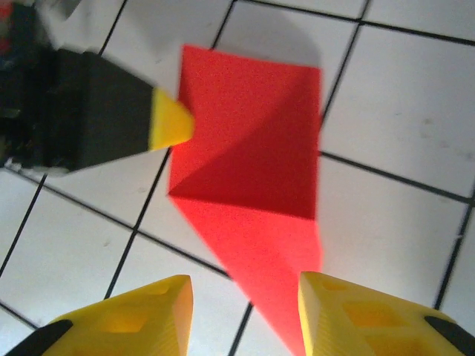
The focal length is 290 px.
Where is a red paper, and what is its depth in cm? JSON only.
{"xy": [243, 179], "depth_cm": 18.9}
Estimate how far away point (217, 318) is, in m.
0.195
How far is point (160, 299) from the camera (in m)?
0.074
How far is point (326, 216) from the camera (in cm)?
19.1
